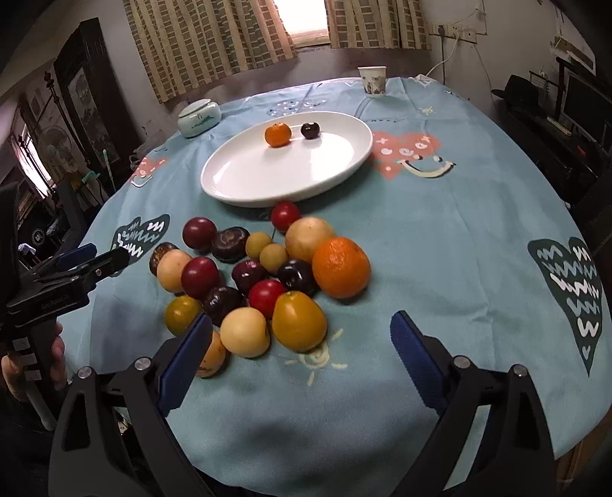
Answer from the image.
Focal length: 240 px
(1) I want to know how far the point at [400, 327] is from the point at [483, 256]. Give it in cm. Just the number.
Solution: 14.3
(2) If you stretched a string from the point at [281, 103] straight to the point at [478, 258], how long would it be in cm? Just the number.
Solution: 62.3
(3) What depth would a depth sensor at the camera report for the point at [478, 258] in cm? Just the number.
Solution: 17.0
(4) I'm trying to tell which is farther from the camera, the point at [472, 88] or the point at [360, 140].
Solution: point at [472, 88]
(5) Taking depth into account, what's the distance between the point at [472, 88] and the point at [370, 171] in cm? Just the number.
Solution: 122.8
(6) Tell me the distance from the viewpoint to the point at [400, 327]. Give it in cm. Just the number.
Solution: 9.8
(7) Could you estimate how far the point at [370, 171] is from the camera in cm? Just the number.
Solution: 28.5
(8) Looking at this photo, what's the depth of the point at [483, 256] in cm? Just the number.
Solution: 16.9
